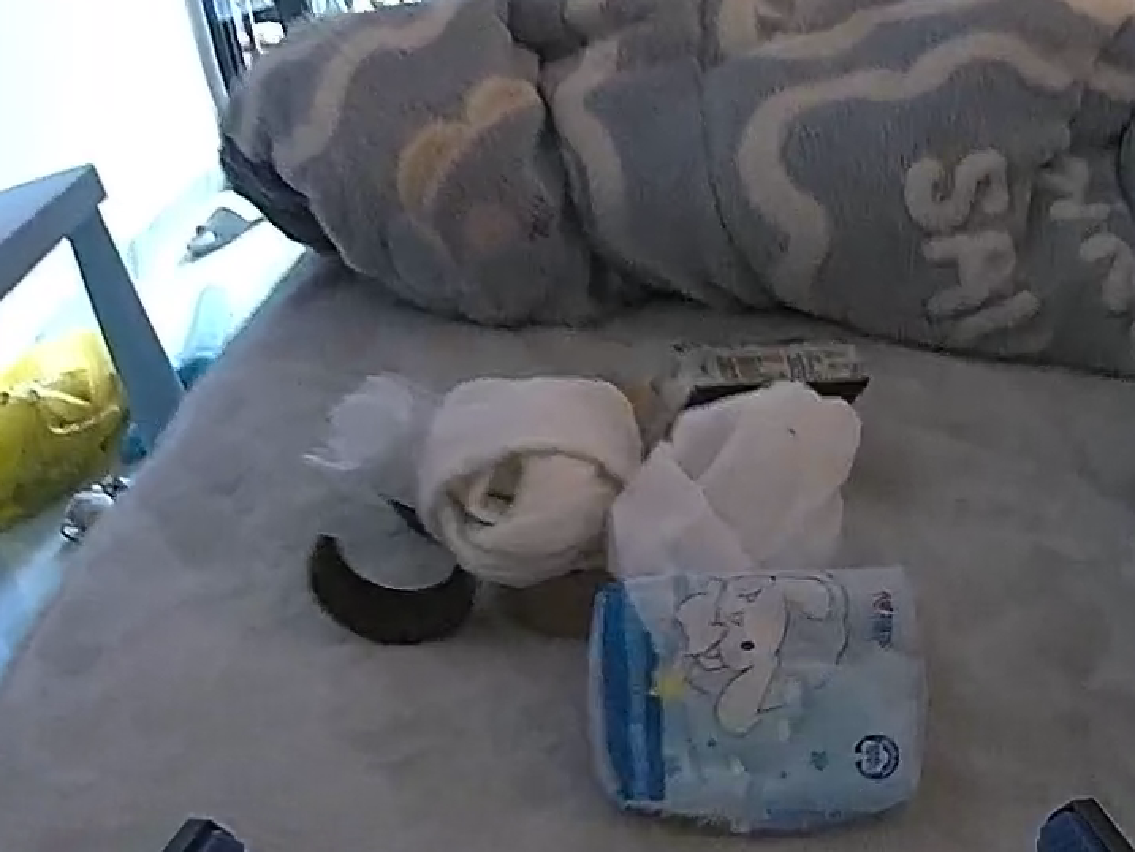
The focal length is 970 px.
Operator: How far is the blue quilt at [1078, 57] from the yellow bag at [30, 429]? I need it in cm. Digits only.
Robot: 130.1
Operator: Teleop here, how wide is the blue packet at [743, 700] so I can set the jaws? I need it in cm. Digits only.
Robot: 7.7
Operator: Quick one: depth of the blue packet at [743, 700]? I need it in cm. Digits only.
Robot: 22.0
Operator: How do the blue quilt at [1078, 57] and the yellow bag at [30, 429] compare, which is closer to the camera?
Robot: blue quilt
